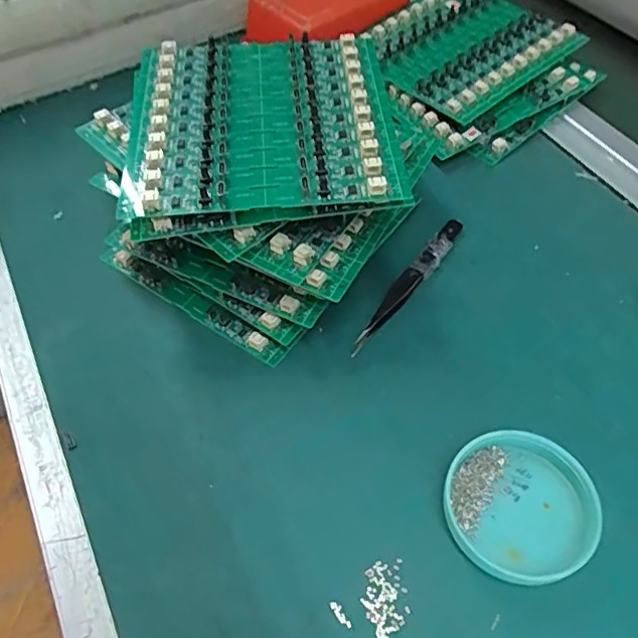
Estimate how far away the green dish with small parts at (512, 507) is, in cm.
26.0
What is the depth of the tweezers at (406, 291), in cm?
34.0
